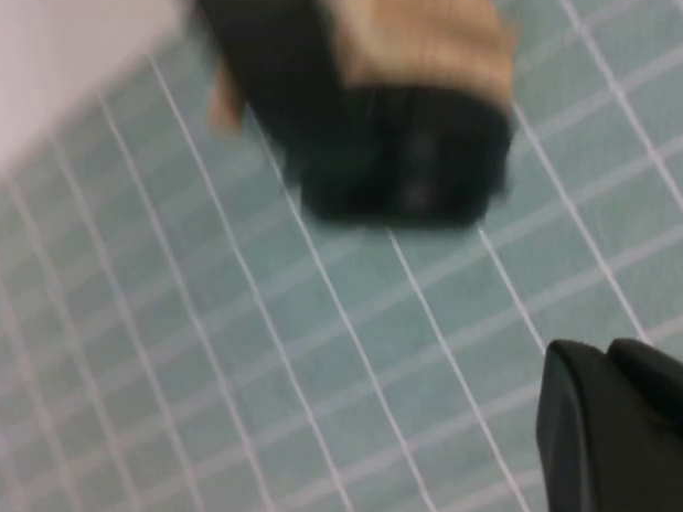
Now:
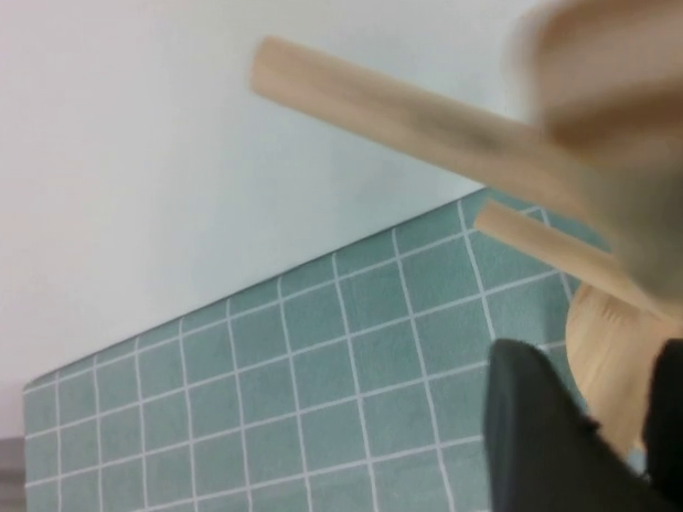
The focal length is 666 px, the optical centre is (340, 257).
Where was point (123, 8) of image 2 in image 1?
out of view
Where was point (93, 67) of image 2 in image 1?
out of view
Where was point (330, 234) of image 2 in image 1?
[99, 77]
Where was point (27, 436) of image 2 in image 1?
out of view
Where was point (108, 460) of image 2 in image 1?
out of view
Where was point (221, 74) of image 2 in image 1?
out of view
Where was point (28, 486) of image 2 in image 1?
out of view
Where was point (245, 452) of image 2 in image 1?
[58, 304]
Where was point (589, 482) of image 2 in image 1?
on the gripper
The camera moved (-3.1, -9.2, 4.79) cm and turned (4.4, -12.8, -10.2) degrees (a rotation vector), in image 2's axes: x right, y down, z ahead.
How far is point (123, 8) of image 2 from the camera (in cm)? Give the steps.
Same point in image 1: out of view, so can't triangulate
Depth ≈ 24.7 cm
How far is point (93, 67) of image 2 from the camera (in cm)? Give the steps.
Same point in image 1: out of view, so can't triangulate
Depth ≈ 27.2 cm
